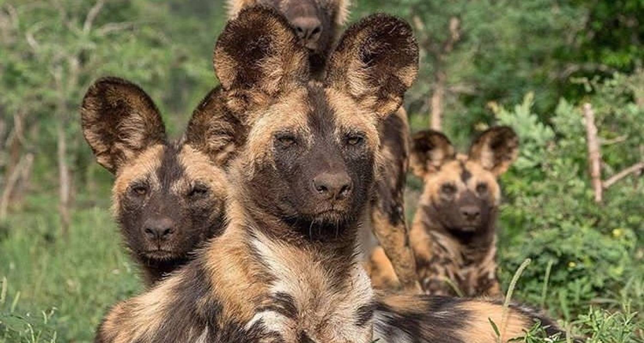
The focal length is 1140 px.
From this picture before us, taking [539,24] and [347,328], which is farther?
[539,24]

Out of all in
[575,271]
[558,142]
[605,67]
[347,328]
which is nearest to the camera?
[347,328]

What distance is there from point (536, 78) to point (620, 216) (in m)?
5.04

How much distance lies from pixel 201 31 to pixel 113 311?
34689 millimetres

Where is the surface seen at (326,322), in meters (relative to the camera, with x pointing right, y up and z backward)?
(0.02, -0.52, -3.90)

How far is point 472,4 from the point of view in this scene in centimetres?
1312

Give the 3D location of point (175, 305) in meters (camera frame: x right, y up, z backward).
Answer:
(-0.52, -0.48, -4.08)

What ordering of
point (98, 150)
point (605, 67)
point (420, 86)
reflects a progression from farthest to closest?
1. point (420, 86)
2. point (605, 67)
3. point (98, 150)

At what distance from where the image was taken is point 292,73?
13.3 ft

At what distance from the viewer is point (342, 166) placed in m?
3.82

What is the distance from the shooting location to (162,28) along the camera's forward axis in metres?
27.9

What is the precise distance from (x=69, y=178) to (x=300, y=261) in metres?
14.2

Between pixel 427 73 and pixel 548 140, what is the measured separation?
6136 millimetres

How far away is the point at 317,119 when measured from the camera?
3904 millimetres

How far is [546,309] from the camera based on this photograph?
6.58m

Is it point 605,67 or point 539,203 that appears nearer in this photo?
point 539,203

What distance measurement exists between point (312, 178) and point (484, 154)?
4821mm

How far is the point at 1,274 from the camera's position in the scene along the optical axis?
821 centimetres

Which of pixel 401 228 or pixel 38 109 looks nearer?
pixel 401 228

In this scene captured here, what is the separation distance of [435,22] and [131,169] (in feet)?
26.7

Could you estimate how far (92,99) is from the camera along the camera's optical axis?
5492 mm

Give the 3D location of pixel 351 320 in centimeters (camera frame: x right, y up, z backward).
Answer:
(10, -52, -395)

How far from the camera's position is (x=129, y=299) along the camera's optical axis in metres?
4.79
